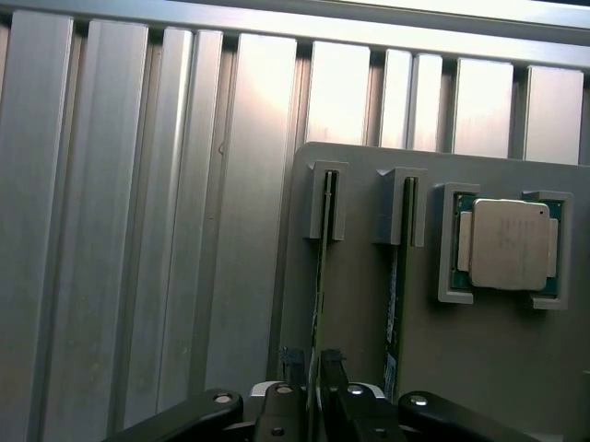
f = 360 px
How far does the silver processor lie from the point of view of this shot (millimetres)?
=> Looking through the camera, the silver processor is about 172 mm away.
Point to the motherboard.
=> I can't tell, because I don't see any motherboard.
